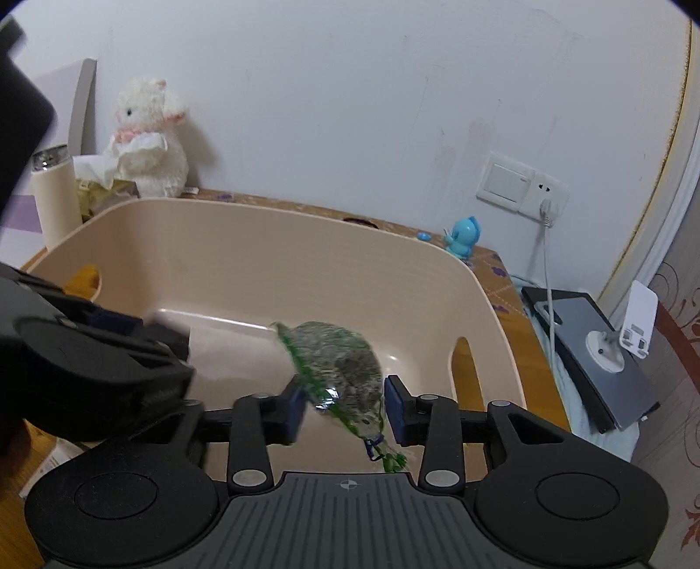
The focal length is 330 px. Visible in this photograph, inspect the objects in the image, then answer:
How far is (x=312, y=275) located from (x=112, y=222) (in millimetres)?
178

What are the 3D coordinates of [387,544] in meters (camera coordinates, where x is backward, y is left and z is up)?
(-0.041, -0.006, -0.037)

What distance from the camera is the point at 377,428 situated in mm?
126

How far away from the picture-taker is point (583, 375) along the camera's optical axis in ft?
1.32

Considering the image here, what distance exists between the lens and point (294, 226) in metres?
0.24

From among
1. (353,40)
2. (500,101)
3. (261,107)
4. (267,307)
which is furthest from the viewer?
(261,107)

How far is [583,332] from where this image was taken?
0.47 metres

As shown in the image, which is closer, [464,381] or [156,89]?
[464,381]

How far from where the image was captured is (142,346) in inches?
4.65

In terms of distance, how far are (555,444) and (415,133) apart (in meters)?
0.51

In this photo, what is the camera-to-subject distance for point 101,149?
48.4 centimetres

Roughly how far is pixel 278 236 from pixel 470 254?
0.38 metres

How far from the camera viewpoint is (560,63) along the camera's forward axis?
33.3 cm

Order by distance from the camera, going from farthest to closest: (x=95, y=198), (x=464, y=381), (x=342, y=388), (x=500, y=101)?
(x=500, y=101) > (x=95, y=198) > (x=464, y=381) > (x=342, y=388)

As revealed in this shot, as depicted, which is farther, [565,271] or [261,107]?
[565,271]

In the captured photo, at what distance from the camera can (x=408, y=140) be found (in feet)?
1.53

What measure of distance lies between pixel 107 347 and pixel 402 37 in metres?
0.52

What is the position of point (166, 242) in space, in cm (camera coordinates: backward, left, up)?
(-25.1, 16.0, 5.6)

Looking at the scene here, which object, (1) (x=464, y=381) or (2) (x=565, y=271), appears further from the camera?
(2) (x=565, y=271)

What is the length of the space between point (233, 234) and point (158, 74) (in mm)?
461

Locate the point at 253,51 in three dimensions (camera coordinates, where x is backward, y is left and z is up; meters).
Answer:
(-0.385, 0.152, 0.405)

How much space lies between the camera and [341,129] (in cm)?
46.7

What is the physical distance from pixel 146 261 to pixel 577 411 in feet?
1.88
